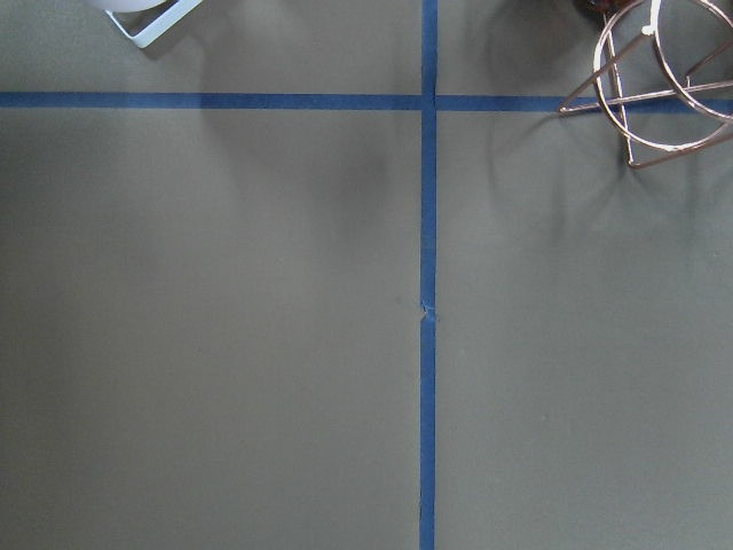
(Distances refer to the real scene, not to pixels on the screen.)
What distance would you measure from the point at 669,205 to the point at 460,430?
201 millimetres

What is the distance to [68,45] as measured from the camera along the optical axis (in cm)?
33.9

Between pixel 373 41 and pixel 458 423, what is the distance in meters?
0.254

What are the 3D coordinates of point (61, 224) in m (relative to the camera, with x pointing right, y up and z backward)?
(-0.196, 0.035, -0.341)

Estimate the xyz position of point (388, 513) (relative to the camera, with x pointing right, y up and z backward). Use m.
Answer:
(0.014, -0.155, -0.350)

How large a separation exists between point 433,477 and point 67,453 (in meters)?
0.239

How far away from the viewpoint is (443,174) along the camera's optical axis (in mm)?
346

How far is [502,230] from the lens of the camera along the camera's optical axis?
1.140 feet

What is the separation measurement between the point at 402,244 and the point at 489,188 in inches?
2.65

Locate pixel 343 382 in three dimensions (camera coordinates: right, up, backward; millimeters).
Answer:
(-16, -68, -347)

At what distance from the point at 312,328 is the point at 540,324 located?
0.149 metres

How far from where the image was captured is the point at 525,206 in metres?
0.347

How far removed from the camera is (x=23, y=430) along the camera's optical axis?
0.343 metres

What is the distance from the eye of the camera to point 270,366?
346 millimetres

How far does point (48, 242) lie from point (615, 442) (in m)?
0.392

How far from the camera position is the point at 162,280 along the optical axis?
1.126ft

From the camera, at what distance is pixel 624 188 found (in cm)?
34.9

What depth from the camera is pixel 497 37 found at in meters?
0.345
